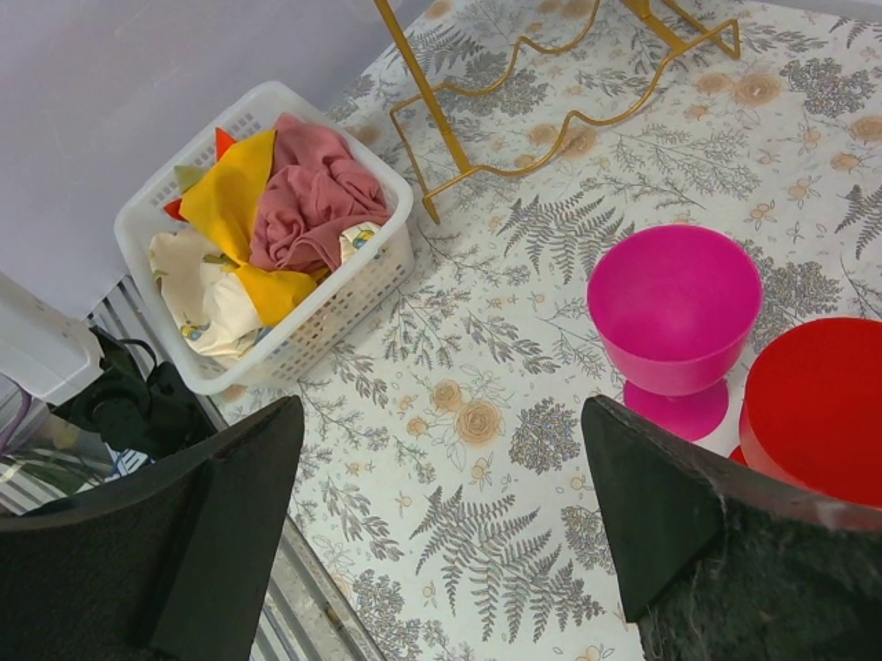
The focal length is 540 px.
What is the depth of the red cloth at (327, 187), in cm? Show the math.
Real size ≈ 13.8 cm
Endpoints: (309, 272), (339, 135)
Size in pixels = √((339 − 309)² + (272 − 135)²) = 140 px
Depth = focal length × real size / size in pixels = 540 × 13.8 / 140 = 53.2 cm
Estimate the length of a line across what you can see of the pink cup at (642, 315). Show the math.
Real size ≈ 8.0 cm
Endpoints: (588, 297), (742, 349)
Size in pixels = √((742 − 588)² + (349 − 297)²) = 163 px
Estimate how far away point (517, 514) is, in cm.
42.1
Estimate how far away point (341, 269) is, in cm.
46.2
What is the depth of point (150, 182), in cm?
64.6
